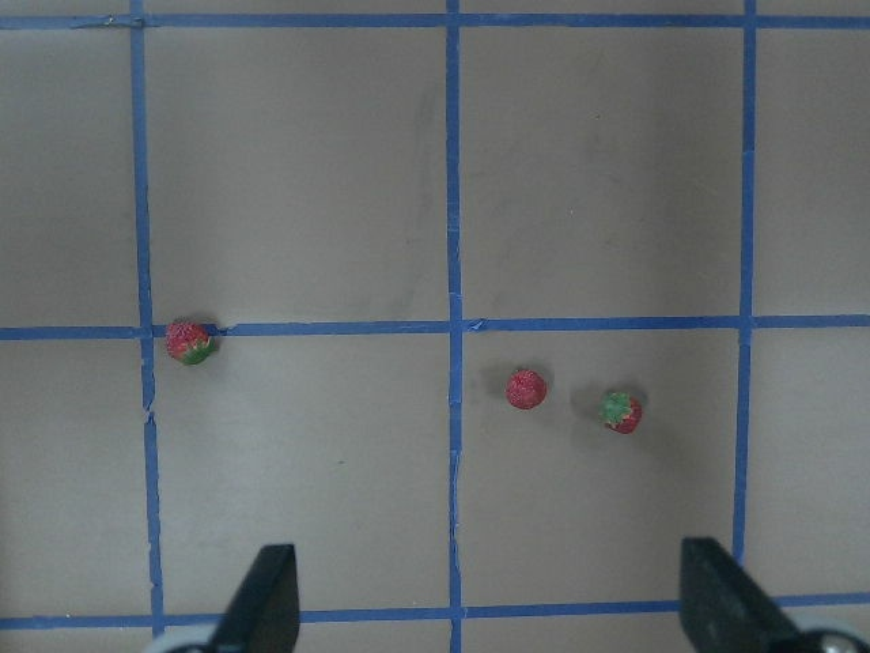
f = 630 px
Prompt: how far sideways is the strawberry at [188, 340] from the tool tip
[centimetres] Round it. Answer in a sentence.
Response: The side offset from the fingertips to the strawberry at [188, 340] works out to 20 centimetres left.

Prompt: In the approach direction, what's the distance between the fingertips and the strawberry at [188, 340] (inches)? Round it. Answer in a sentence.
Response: The along-axis distance from the fingertips to the strawberry at [188, 340] works out to 12 inches.

